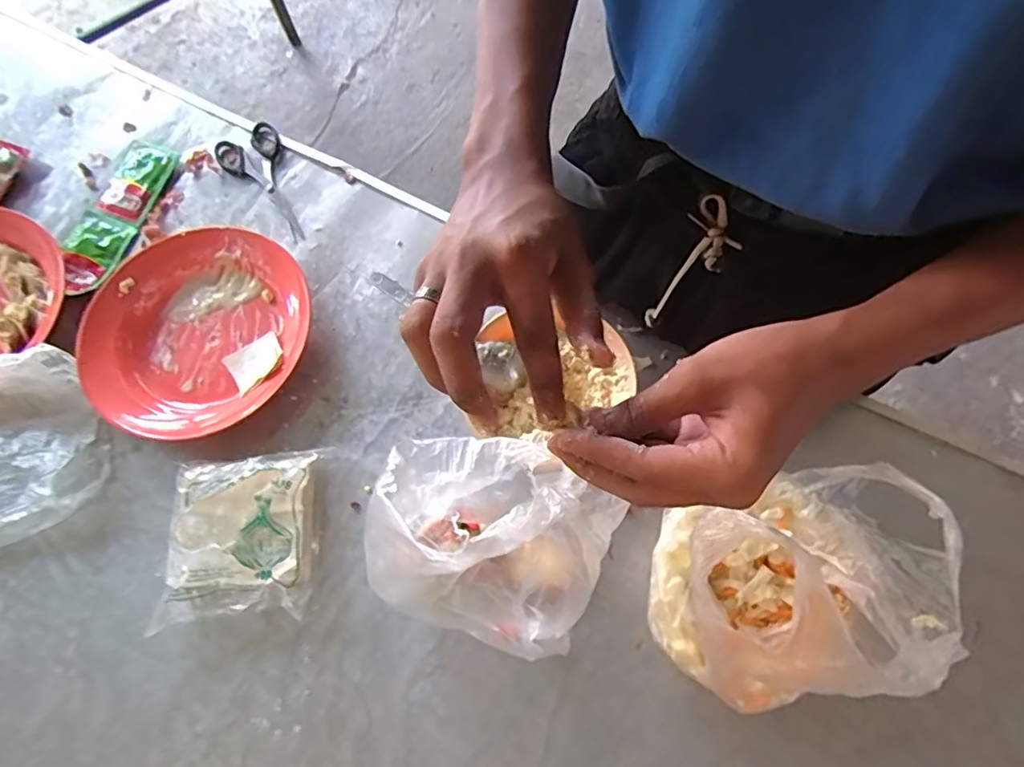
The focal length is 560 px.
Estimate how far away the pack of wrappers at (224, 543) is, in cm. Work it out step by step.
Opposite edges: (299, 451), (298, 620)
Real span ≈ 13.6 cm
Apparent span = √((299 − 298)² + (620 − 451)²) = 169 px
Distance = focal length × real span ÷ apparent span = 560 × 13.6 ÷ 169 = 45.1 cm
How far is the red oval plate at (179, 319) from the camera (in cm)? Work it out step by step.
Opposite edges: (76, 336), (309, 335)
Real span ≈ 21.9 cm
Apparent span = √((309 − 76)² + (336 − 335)²) = 233 px
Distance = focal length × real span ÷ apparent span = 560 × 21.9 ÷ 233 = 52.6 cm
